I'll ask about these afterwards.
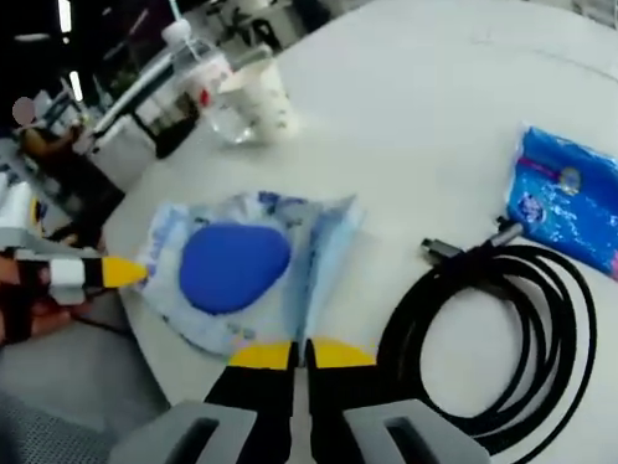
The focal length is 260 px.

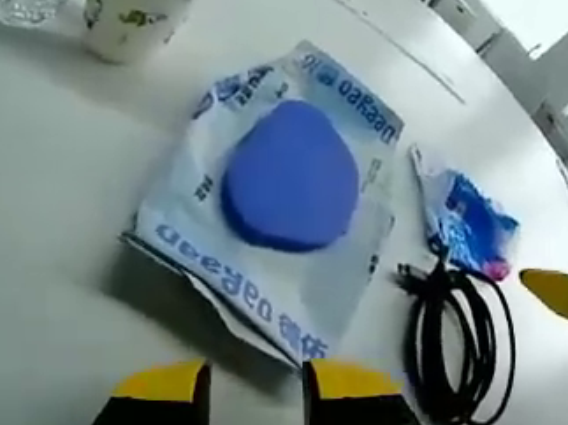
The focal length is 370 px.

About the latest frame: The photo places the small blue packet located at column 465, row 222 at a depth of 308 mm.
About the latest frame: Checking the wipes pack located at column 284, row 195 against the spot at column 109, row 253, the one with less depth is the spot at column 109, row 253.
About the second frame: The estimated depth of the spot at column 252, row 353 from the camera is 149 mm.
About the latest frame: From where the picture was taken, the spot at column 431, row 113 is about 419 mm away.
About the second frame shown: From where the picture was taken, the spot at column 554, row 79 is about 2355 mm away.
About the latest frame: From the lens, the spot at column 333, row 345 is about 158 mm away.
